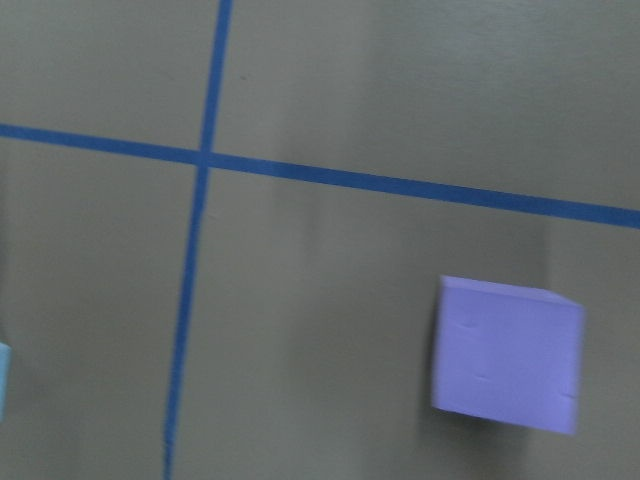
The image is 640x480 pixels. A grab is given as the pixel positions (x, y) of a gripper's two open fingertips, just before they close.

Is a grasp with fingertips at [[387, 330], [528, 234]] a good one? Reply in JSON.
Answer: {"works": false, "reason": "slips"}

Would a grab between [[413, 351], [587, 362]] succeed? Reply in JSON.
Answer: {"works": true}

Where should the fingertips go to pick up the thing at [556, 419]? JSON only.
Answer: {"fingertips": [[416, 331], [583, 354]]}

